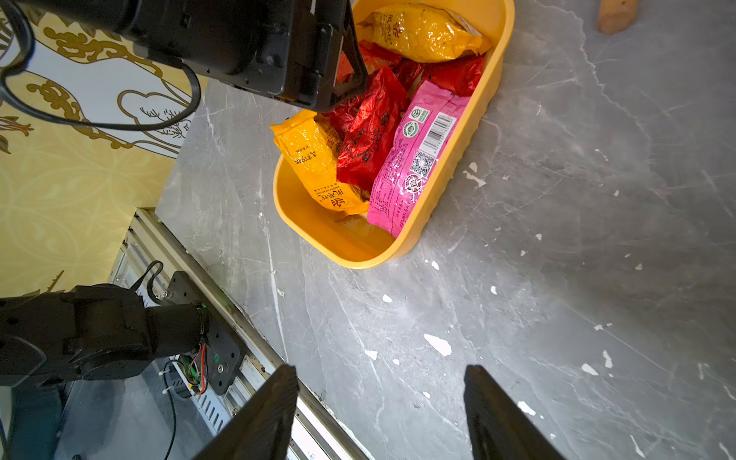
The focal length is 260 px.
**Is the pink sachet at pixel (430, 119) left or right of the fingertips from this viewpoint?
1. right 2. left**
1. right

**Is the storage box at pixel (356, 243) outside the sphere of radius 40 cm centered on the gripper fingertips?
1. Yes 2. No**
2. No

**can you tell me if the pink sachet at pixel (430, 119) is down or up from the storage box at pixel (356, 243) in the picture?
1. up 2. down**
1. up

